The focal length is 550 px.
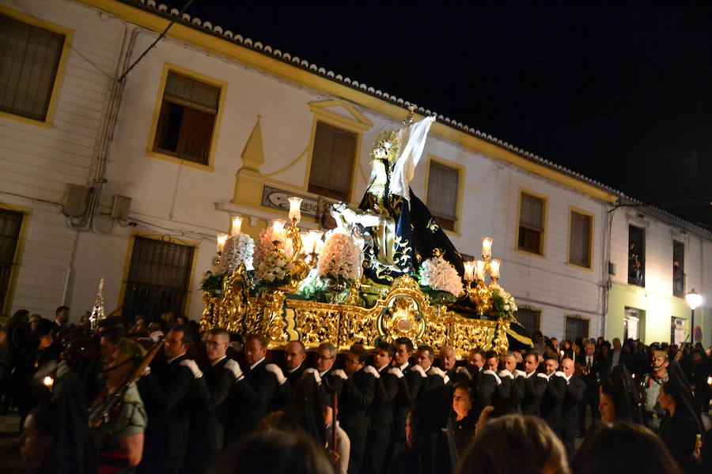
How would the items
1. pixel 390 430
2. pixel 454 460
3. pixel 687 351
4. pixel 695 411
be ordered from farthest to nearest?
pixel 687 351 → pixel 390 430 → pixel 695 411 → pixel 454 460

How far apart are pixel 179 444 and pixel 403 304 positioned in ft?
11.4

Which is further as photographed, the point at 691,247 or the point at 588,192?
the point at 691,247

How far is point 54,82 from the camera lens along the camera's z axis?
10.7 metres

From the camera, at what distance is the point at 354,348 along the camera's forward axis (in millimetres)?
6242

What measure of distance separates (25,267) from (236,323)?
17.5 feet

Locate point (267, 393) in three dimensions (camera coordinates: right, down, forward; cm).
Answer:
(-85, 151, 528)

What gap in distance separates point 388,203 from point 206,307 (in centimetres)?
317

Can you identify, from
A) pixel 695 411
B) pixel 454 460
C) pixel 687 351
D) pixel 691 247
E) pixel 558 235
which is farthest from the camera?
pixel 691 247

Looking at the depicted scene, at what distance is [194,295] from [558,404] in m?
7.55

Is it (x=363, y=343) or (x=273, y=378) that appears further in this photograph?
(x=363, y=343)

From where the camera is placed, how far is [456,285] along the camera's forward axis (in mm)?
8359

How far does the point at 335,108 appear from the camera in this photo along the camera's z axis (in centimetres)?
1398

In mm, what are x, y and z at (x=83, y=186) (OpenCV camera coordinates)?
(-5229, -964, 10562)

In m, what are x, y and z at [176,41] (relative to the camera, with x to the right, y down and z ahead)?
(-3.86, -4.22, 11.85)

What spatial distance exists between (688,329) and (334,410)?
2421 centimetres

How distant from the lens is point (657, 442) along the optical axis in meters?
2.23

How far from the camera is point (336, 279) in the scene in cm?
707

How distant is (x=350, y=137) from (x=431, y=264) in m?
6.83

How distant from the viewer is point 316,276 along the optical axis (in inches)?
300

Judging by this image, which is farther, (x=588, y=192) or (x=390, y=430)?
(x=588, y=192)

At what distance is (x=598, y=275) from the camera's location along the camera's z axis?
19.5 metres

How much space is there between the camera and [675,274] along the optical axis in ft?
75.5
